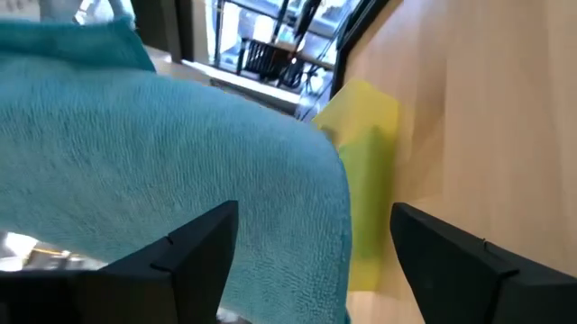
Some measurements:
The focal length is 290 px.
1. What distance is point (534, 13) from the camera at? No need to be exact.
216mm
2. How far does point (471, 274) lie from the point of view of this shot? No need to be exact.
65mm
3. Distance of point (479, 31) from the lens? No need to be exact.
267mm
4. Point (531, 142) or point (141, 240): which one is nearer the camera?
point (141, 240)
